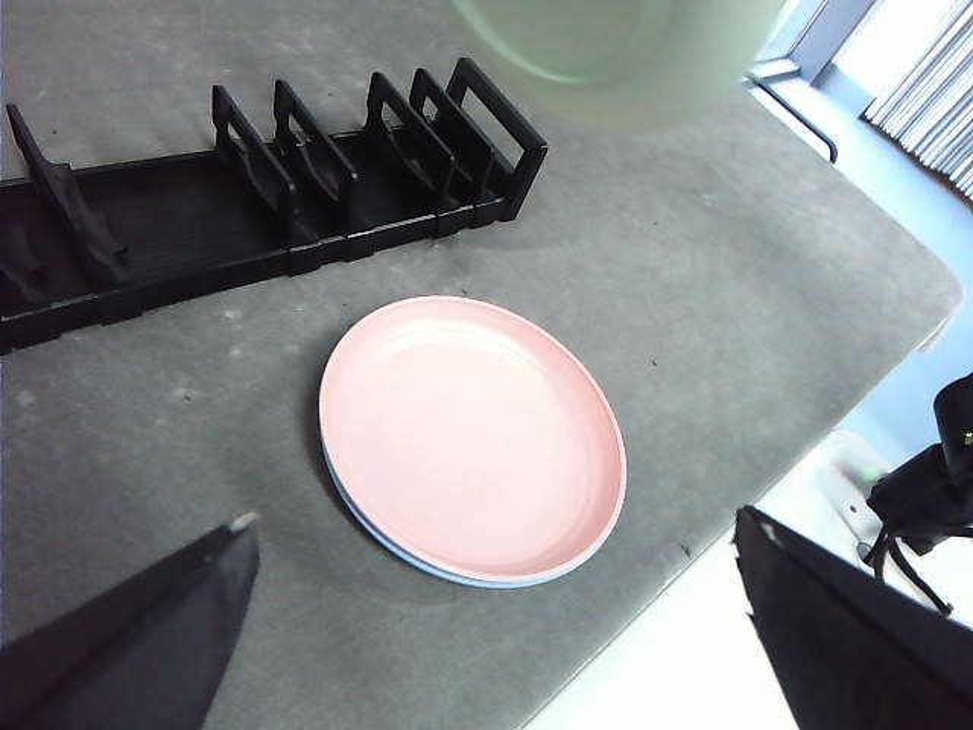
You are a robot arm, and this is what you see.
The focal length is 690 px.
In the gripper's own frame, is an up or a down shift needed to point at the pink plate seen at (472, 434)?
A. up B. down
B
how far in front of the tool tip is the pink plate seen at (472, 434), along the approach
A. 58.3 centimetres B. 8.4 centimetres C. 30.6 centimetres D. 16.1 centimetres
C
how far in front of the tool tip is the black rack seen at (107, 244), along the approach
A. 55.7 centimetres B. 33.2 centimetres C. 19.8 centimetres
B
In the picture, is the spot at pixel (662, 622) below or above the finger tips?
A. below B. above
A
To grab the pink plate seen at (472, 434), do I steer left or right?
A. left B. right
A
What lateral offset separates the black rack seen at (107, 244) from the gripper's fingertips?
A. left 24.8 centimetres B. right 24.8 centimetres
A
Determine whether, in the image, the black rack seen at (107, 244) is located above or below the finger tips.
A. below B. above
B
